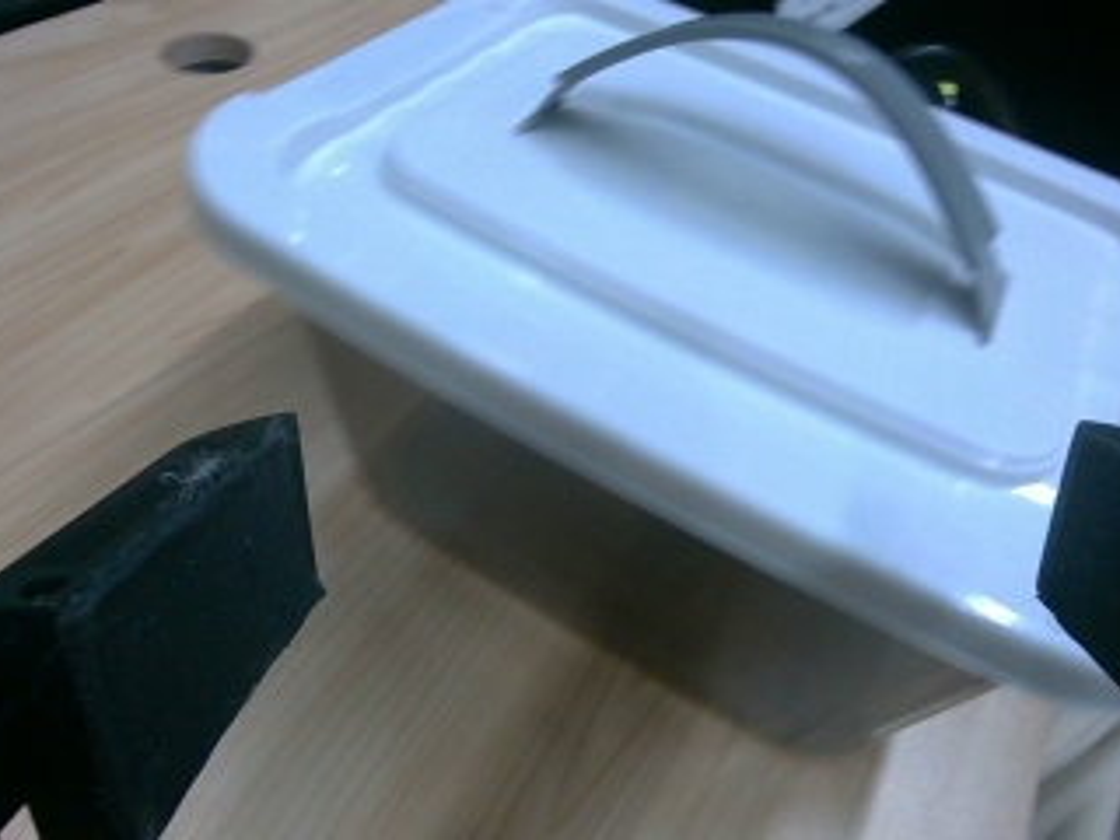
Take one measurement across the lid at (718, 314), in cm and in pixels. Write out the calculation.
True span ≈ 10.9 cm
Edges: (626, 493), (856, 49)
Apparent span = sqrt((856 - 626)^2 + (493 - 49)^2) = 500 px
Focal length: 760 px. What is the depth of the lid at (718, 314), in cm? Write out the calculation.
Depth = focal length * true span / apparent span = 760 * 10.9 / 500 = 16.6 cm
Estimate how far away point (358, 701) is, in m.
0.230
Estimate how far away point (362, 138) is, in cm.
19.3
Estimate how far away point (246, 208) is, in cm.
17.2
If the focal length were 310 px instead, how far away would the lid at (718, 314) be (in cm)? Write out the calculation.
Depth = focal length * true span / apparent span = 310 * 10.9 / 500 = 6.8 cm
